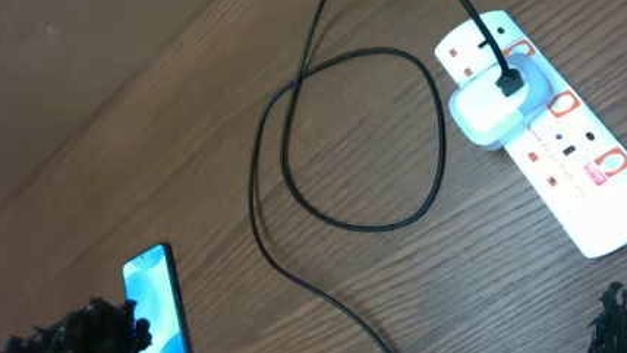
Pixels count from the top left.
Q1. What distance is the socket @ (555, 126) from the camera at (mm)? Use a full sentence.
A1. The range from the camera to the socket @ (555, 126) is 326 millimeters.

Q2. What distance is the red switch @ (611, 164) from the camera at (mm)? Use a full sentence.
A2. The range from the camera to the red switch @ (611, 164) is 304 millimeters.

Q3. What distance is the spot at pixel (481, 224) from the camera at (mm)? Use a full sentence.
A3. The range from the camera to the spot at pixel (481, 224) is 373 millimeters.

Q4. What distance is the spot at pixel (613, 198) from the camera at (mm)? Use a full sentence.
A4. The range from the camera to the spot at pixel (613, 198) is 300 millimeters.

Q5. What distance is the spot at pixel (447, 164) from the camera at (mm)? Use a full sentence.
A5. The range from the camera to the spot at pixel (447, 164) is 396 millimeters.

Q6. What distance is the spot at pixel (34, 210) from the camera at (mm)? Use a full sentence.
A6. The range from the camera to the spot at pixel (34, 210) is 724 millimeters.

